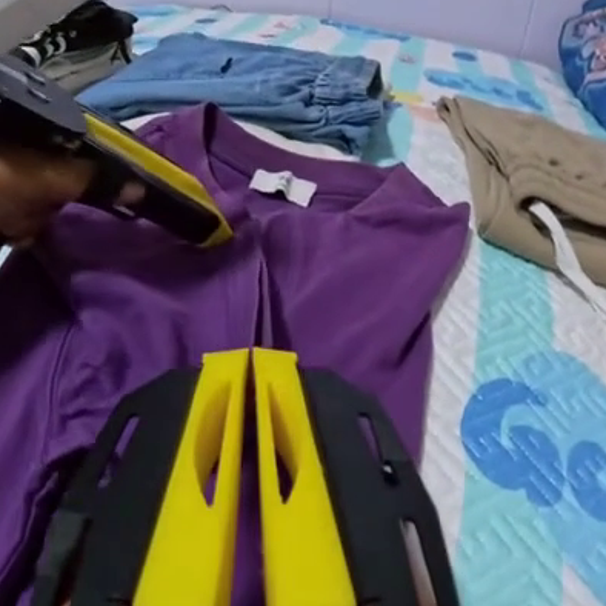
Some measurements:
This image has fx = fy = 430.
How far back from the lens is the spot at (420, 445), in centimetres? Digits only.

21.8

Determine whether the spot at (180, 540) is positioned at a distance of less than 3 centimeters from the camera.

Nope

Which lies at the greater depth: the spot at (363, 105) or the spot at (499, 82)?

spot at (499, 82)

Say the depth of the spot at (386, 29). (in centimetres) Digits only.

116.8

